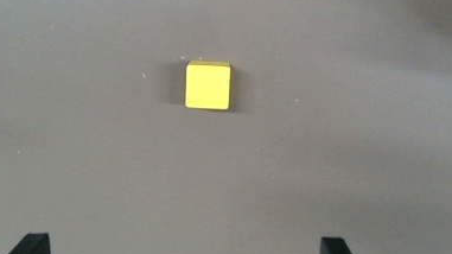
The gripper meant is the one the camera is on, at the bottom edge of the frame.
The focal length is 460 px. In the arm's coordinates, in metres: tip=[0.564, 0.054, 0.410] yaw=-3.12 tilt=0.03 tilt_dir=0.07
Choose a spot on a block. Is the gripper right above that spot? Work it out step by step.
Block: pixel (208, 78)
Where the gripper would land: (217, 95)
Gap right in the picture ≈ -0.011 m
Gap up in the picture ≈ 0.020 m
Picture right, in the arm's axes = (cos(yaw), sin(yaw)) = (cos(-3.12), sin(-3.12)) = (-1.000, -0.022)
Picture up, in the arm's axes = (-sin(yaw), cos(yaw)) = (0.022, -1.000)
Move = gap right × picture right + gap up × picture up = -0.011 × (-1.000, -0.022) + 0.020 × (0.022, -1.000) = (0.011, -0.020) m
Goal = tip + move = (0.564, 0.054) + (0.011, -0.020) = (0.575, 0.034) m
Length of the move = √(0.011² + (-0.020)²) = 0.023 m
Lined up (within 0.02 m)? 0.023 ≥ 0.02, so no
